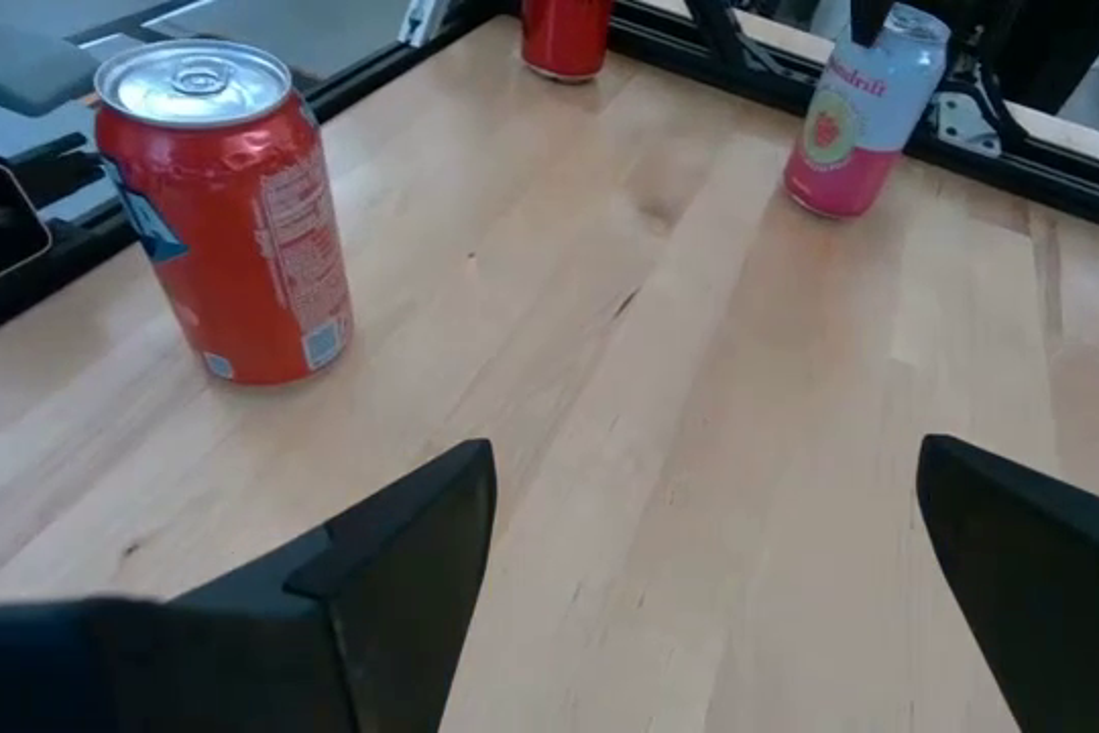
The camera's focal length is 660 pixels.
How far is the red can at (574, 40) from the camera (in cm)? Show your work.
True size ~ 6.0 cm
Edge pixels: (524, 40), (605, 40)
Size in the image = 605 - 524 = 81 px
Depth = focal length * true size / size in the image = 660 * 6.0 / 81 = 48.9 cm
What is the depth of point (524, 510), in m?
0.262
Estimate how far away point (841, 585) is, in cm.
26.6
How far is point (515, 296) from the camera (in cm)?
34.0
